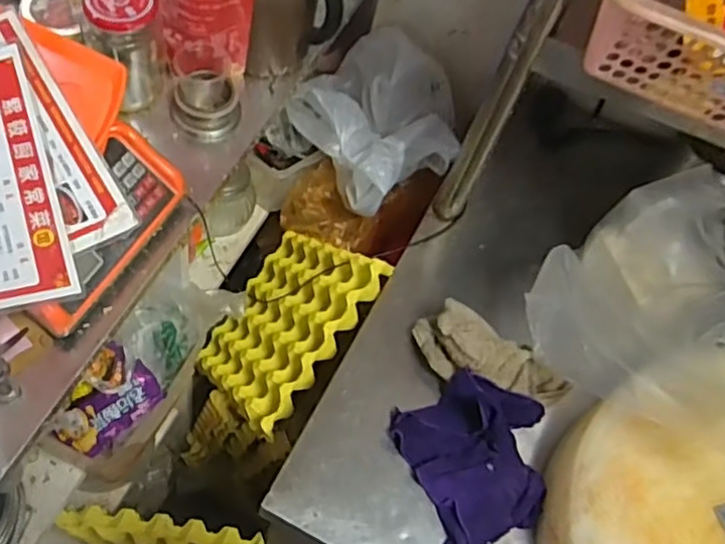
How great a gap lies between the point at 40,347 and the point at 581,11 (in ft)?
2.057

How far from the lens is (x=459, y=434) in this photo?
0.814 meters

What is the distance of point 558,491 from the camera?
76.0 cm

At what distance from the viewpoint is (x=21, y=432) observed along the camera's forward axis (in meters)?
0.611

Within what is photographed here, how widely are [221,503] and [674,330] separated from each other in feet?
2.773

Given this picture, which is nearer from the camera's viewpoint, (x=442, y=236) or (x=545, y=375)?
(x=545, y=375)

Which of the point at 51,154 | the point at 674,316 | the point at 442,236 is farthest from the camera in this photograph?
the point at 442,236

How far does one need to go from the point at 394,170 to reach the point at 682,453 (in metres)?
0.512

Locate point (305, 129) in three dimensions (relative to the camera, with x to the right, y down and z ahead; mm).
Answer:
(-96, -212, 1095)

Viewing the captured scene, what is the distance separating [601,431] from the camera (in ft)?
2.539

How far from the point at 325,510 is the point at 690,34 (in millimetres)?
556

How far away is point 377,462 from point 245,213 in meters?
0.505

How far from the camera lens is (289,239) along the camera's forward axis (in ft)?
3.766

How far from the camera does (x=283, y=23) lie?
3.026 ft

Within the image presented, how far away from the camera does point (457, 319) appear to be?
0.849 m

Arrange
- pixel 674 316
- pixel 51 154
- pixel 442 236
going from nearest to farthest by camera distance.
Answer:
pixel 51 154, pixel 674 316, pixel 442 236

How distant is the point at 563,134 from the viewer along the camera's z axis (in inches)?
46.30

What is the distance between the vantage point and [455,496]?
2.511 ft

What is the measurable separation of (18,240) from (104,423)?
30.0 centimetres

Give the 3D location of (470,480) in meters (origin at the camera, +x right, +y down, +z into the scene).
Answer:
(0.120, 0.240, 0.776)

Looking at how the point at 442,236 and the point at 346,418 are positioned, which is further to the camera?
the point at 442,236

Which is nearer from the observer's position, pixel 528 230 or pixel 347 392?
pixel 347 392

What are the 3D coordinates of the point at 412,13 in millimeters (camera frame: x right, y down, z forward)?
(64, -396, 1183)
